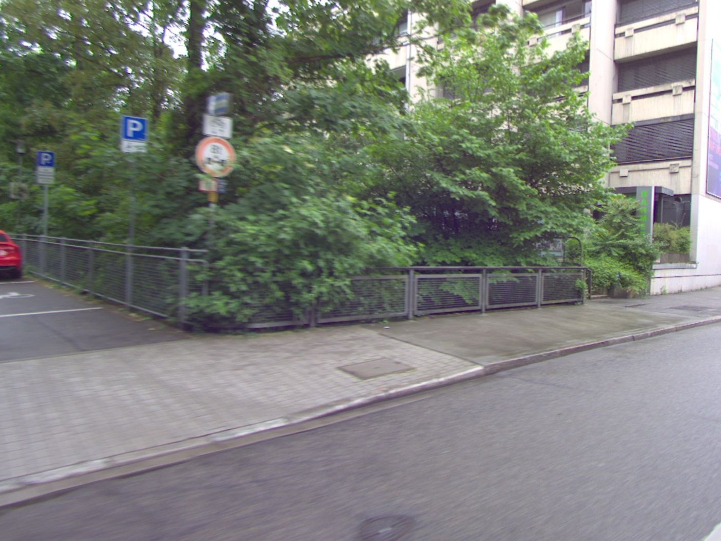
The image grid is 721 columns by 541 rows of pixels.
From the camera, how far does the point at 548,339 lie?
8.24m

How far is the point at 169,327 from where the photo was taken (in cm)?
815

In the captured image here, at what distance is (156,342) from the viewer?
7.13 meters

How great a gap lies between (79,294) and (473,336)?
9.03 m

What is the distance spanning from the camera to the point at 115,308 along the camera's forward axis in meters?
9.99

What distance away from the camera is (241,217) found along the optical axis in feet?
26.6

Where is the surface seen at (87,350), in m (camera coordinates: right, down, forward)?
(-3.43, 0.96, 6.64)

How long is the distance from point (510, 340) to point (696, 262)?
58.2ft

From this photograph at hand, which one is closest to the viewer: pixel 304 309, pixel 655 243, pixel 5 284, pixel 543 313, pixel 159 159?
pixel 304 309

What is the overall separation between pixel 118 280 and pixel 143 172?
230 cm

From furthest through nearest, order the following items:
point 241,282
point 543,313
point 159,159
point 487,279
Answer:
point 487,279 → point 543,313 → point 159,159 → point 241,282

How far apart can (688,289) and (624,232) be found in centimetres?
477

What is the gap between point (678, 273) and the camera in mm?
19540

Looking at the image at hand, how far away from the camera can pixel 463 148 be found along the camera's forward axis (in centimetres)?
1328

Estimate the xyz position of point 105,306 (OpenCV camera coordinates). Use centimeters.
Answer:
(-497, 66, 1027)

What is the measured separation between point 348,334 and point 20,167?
1864 cm

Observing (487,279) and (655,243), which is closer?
(487,279)

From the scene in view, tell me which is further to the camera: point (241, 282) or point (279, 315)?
point (279, 315)

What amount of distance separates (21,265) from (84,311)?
720 centimetres

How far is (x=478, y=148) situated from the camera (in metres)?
13.1

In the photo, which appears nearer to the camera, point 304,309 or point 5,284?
point 304,309

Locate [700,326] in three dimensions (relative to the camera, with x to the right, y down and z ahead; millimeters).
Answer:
(7293, 1165, 10680)

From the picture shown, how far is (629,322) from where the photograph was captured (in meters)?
10.3
